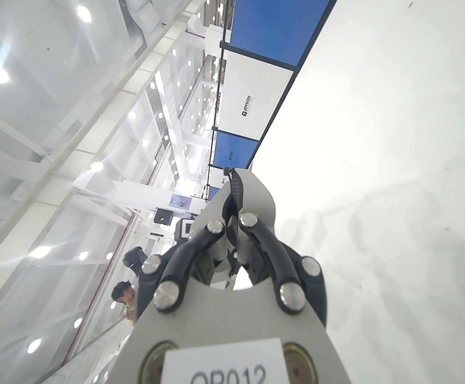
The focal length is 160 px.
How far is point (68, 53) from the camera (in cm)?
308.3
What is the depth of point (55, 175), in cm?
321.4
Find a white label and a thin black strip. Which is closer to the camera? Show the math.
White label: pixel (257, 362), depth ~ 4.5 cm
Thin black strip: pixel (223, 44), depth ~ 184.3 cm
Comparison: 4.5 < 184.3
Answer: white label
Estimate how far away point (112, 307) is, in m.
4.568
